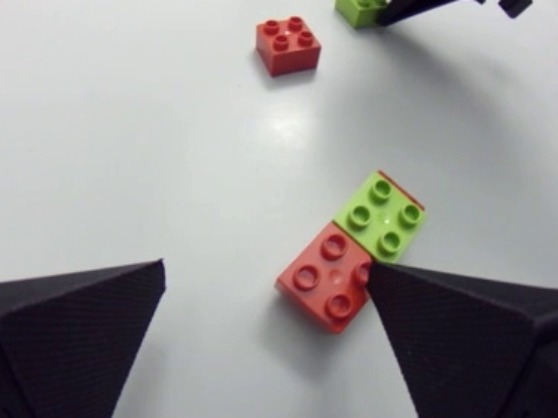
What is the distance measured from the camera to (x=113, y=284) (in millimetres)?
77

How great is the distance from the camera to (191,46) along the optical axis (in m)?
0.20

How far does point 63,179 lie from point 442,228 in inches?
8.12

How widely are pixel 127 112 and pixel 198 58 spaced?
2.28 inches

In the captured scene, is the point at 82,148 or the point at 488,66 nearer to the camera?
the point at 82,148

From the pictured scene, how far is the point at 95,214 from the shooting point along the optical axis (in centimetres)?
15.2

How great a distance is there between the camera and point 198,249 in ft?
0.49

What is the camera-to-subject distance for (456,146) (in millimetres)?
186

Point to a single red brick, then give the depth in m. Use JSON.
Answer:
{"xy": [287, 45], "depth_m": 0.178}

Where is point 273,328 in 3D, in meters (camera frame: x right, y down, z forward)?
(-0.002, 0.052, 0.140)

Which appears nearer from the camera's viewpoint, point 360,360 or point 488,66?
point 360,360

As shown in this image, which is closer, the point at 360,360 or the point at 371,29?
the point at 360,360

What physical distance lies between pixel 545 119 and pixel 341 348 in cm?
24.4

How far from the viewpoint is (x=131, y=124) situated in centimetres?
17.3

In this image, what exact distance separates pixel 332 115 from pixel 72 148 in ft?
0.50

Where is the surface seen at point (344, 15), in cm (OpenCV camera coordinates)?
(5.1, -14.5, 22.2)

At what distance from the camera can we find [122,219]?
0.501 ft

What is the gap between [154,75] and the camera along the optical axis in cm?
18.8
